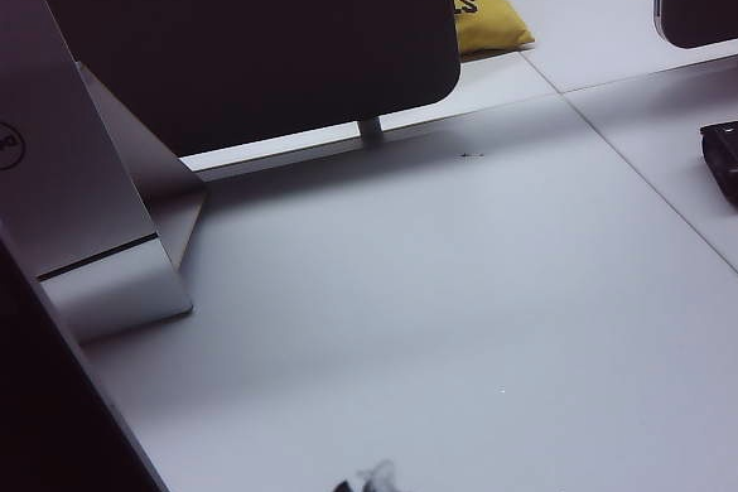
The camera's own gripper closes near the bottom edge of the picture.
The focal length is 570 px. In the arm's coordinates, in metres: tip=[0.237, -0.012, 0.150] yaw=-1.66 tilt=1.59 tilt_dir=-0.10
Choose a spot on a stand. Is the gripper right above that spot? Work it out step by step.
Stand: pixel (124, 292)
Spot straight below the gripper: below the picture
Offset right in the picture ≈ -0.203 m
Offset up in the picture ≈ 0.244 m
Picture right, in the arm's axes = (cos(yaw), sin(yaw)) = (cos(-1.66), sin(-1.66)) = (-0.089, -0.996)
Picture up, in the arm's axes = (-sin(yaw), cos(yaw)) = (0.996, -0.089)
Move = offset right * picture right + offset up * picture up = -0.203 * (-0.089, -0.996) + 0.244 * (0.996, -0.089) = (0.261, 0.180) m
New position = tip + move = (0.237, -0.012) + (0.261, 0.180) = (0.498, 0.168) m
Length of the move = sqrt(0.261^2 + 0.180^2) = 0.317 m
Lined up (within 0.02 m)? 0.317 >= 0.02, so no
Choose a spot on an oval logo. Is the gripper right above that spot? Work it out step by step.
Oval logo: pixel (10, 144)
Spot straight below the gripper: below the picture
Offset right in the picture ≈ -0.214 m
Offset up in the picture ≈ 0.235 m
Picture right, in the arm's axes = (cos(yaw), sin(yaw)) = (cos(-1.66), sin(-1.66)) = (-0.089, -0.996)
Picture up, in the arm's axes = (-sin(yaw), cos(yaw)) = (0.996, -0.089)
Move = offset right * picture right + offset up * picture up = -0.214 * (-0.089, -0.996) + 0.235 * (0.996, -0.089) = (0.253, 0.192) m
New position = tip + move = (0.237, -0.012) + (0.253, 0.192) = (0.490, 0.180) m
Length of the move = sqrt(0.253^2 + 0.192^2) = 0.318 m
Lined up (within 0.02 m)? 0.318 >= 0.02, so no
